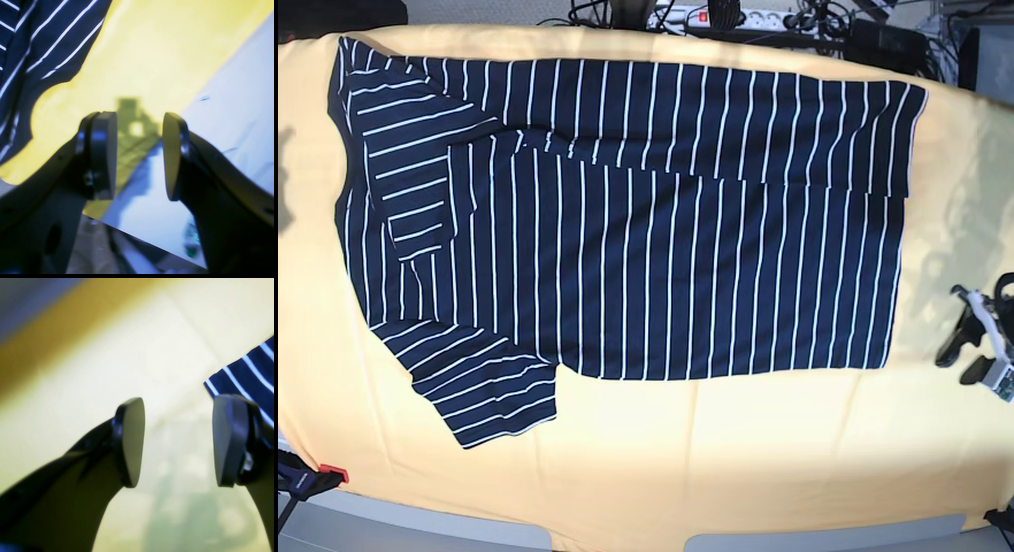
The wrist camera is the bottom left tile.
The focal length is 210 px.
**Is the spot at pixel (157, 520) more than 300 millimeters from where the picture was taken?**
No

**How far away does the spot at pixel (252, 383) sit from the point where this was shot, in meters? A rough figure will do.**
Close to 0.21 meters.

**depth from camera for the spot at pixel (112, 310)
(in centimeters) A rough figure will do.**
It's about 32 centimeters away.

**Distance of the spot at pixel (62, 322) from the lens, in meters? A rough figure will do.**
Looks like 0.35 meters.

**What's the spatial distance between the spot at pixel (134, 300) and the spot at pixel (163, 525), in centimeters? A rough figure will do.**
Around 30 centimeters.

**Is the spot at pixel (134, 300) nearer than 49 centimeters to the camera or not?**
Yes

